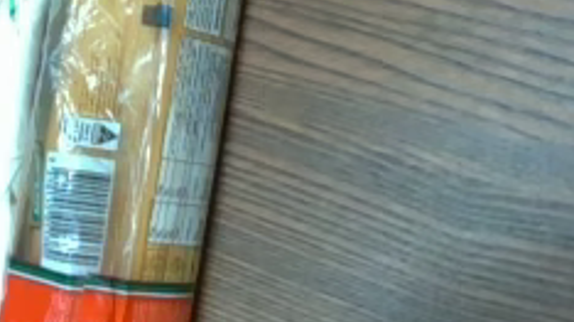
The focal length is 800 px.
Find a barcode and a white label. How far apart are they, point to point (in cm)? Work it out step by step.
Barcode: at (74, 173), depth: about 30.1 cm
White label: at (195, 119), depth: about 31.9 cm
Offset across the image: about 4.9 cm
Depth offset = 31.9 - 30.1 = 1.8 cm
Distance = sqrt(offset across the image^2 + depth offset^2) = sqrt(4.9^2 + 1.8^2) = 5.2 cm
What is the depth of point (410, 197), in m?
0.309
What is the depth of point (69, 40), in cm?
30.9
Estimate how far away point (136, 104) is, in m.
0.306
